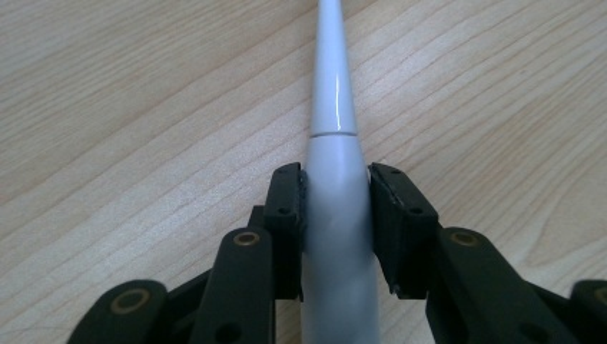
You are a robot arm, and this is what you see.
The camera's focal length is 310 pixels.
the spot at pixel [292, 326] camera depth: 101 mm
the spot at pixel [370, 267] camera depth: 89 mm
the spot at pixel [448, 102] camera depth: 124 mm
